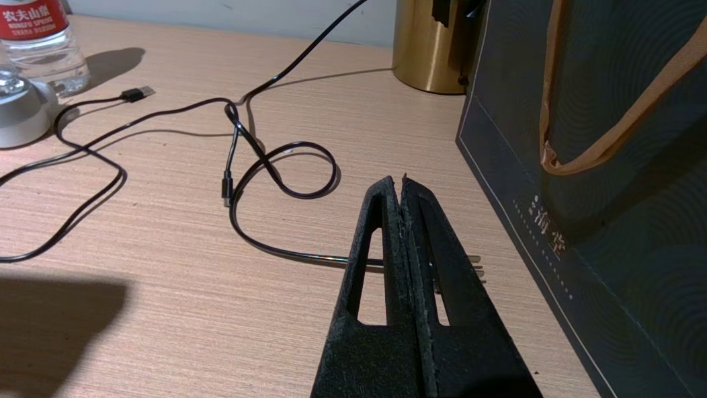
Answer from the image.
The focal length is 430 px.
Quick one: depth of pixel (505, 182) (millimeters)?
315 mm.

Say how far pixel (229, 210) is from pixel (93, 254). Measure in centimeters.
9.7 cm.

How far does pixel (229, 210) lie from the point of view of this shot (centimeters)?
33.9 cm.

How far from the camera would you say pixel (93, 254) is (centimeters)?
30.5 cm.

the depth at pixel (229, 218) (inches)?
13.1 in.

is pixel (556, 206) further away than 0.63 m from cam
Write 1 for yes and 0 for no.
0

